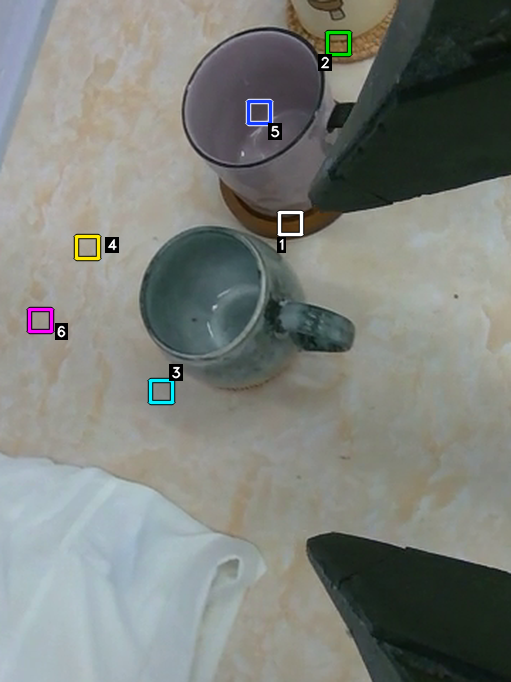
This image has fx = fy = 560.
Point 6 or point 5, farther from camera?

point 6

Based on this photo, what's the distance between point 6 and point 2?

321 mm

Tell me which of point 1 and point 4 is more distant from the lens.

point 4

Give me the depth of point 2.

421 mm

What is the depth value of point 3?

419 mm

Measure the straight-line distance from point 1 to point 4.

180 mm

